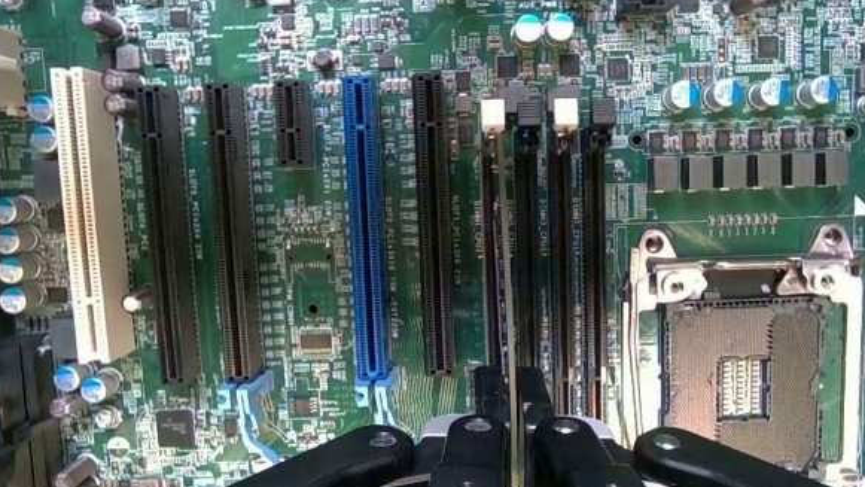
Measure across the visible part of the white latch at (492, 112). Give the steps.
Actual span ≈ 1.0 cm
Opposite edges: (492, 99), (492, 136)
Span in pixels = 136 - 99 = 37 px
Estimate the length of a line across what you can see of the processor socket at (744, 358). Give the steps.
Actual span ≈ 7.7 cm
Opposite edges: (623, 360), (863, 357)
Span in pixels = √((863 - 623)² + (360 - 357)²) = 240 px
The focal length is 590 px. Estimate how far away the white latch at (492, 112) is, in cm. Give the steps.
Depth = focal length · actual span / span in pixels = 590 · 1.0 / 37 = 15.9 cm
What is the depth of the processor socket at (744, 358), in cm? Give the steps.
Depth = focal length · actual span / span in pixels = 590 · 7.7 / 240 = 18.9 cm
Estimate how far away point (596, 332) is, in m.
0.18
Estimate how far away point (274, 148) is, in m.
0.18
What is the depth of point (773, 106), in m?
0.18
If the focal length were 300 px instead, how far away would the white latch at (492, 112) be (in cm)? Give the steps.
Depth = focal length · actual span / span in pixels = 300 · 1.0 / 37 = 8.1 cm
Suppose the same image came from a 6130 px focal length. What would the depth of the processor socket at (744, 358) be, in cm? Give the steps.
Depth = focal length · actual span / span in pixels = 6130 · 7.7 / 240 = 196.7 cm
